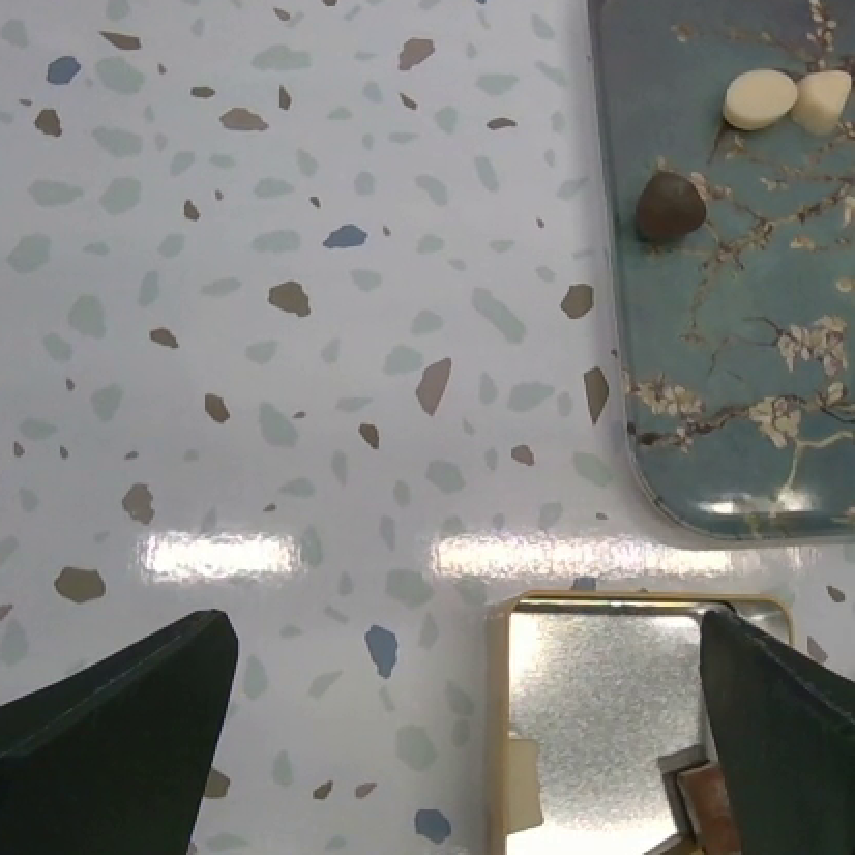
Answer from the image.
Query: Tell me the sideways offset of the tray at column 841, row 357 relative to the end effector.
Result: It's 17.1 cm to the right.
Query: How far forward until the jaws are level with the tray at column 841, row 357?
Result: 22.5 cm along the approach axis.
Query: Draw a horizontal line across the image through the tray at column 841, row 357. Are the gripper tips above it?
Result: No.
